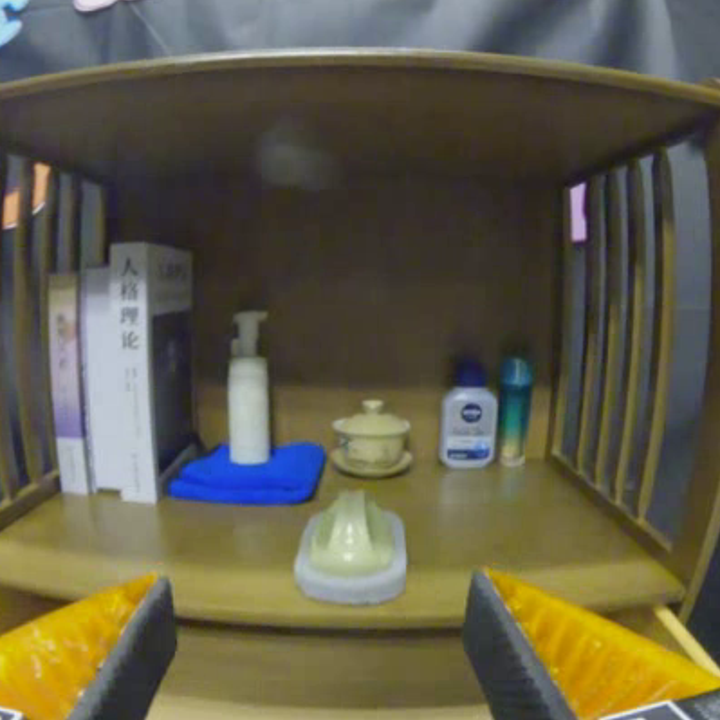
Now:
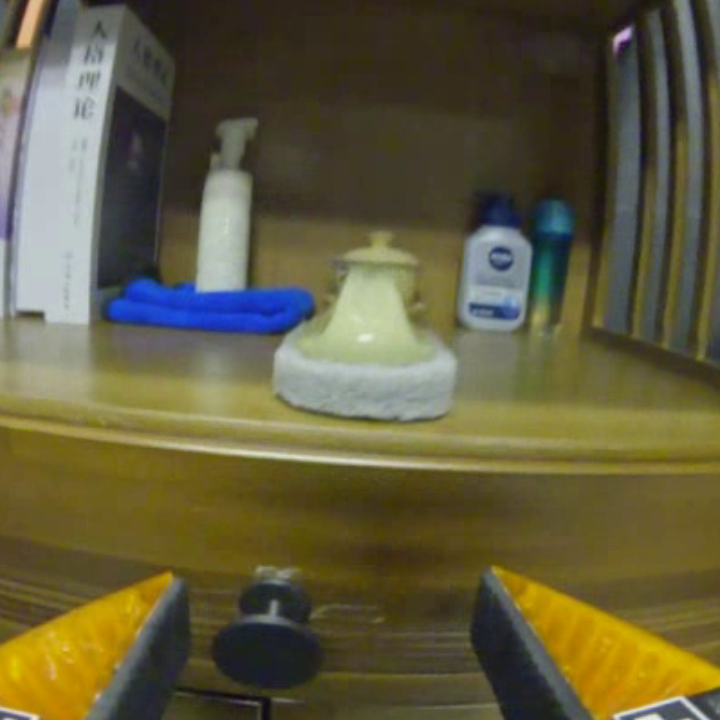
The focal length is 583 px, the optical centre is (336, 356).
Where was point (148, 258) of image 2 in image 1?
[190, 427]
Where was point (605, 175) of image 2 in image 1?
[560, 325]
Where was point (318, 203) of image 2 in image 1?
[323, 365]
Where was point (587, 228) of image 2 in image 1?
[546, 374]
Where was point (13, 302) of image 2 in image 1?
[94, 483]
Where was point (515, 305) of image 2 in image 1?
[484, 448]
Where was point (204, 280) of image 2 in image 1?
[236, 448]
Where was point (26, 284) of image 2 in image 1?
[103, 471]
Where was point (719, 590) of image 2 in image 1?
hidden
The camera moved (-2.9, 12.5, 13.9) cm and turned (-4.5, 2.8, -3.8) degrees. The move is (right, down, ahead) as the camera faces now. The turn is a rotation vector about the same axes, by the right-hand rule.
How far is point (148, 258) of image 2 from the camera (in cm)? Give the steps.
In image 1: (190, 427)
Lens distortion: too large to triangulate
Depth by eye ≈ 50.1 cm
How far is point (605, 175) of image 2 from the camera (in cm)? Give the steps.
In image 1: (560, 325)
Lens distortion: too large to triangulate
Depth by eye ≈ 48.5 cm
